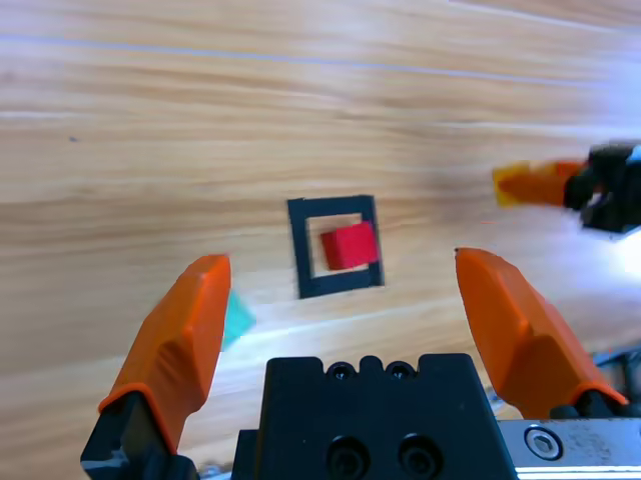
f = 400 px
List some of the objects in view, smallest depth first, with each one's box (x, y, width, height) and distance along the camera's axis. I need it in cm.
1. teal block: [221, 291, 34, 60]; 33.8 cm
2. red cube: [320, 222, 59, 48]; 38.4 cm

